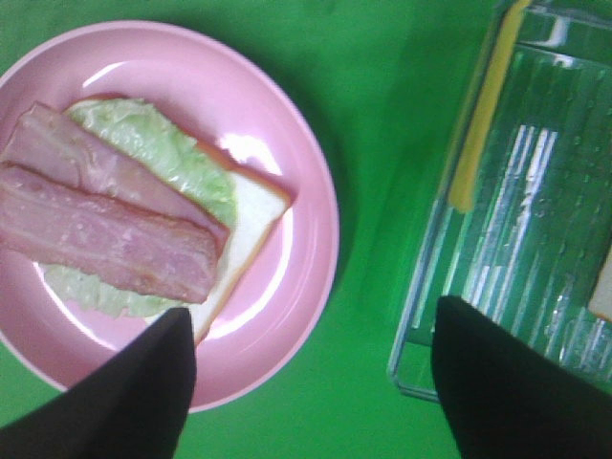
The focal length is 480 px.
**Question:** Estimate the straight-line distance from the gripper tips to the green cloth located at (375, 72). Tell me briefly.
**Answer:** Something like 18.3 cm.

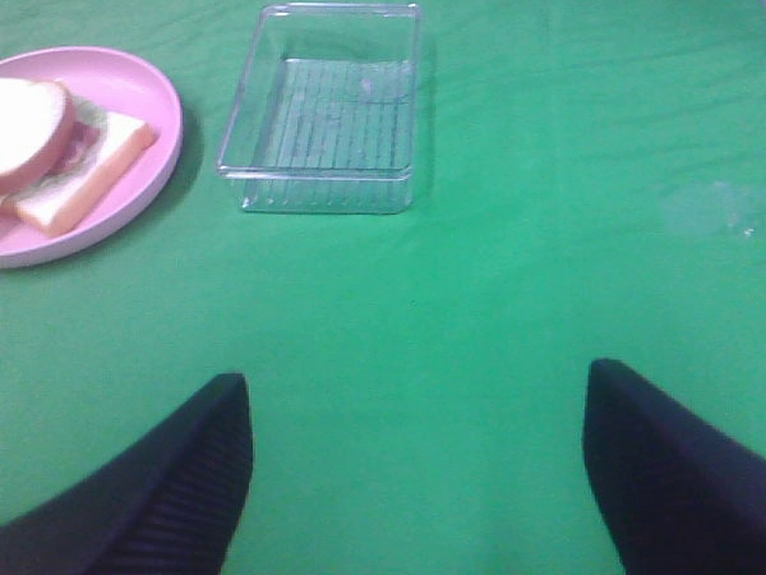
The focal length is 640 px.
**Question:** Estimate the straight-line distance from the gripper tips to the green cloth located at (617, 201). Tell me briefly.
**Answer:** Something like 37.9 cm.

